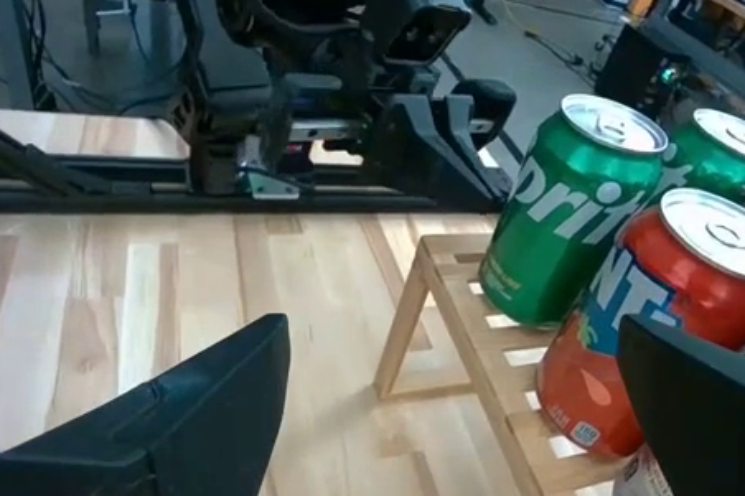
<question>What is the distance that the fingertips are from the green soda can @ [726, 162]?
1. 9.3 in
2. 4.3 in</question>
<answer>1</answer>
